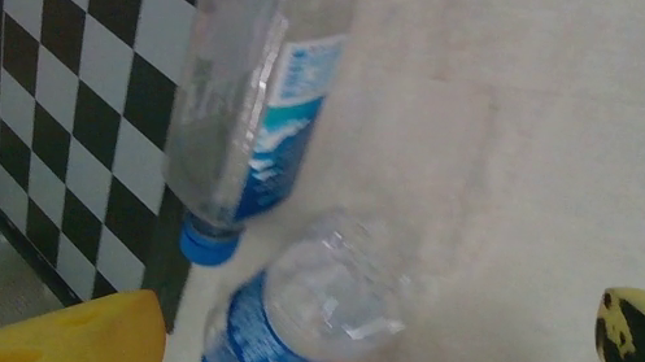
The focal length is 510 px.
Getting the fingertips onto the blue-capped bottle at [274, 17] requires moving 1 in to the left, 1 in up and 4 in forward.
